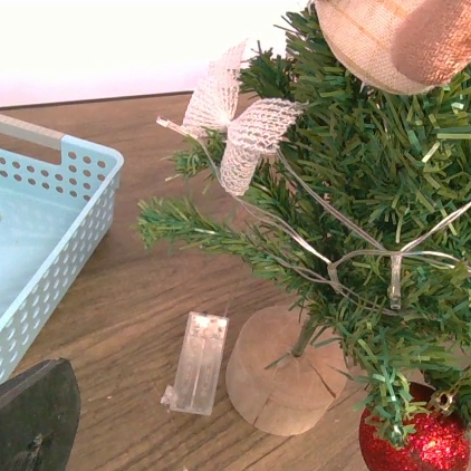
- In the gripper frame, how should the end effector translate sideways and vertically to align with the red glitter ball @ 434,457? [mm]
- right by 64 mm, down by 90 mm
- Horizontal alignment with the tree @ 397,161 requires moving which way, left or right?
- right
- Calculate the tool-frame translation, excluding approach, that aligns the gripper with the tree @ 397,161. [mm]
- right by 47 mm, up by 21 mm
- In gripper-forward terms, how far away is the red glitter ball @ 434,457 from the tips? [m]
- 0.049 m
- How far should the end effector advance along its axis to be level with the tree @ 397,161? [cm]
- 9.6 cm
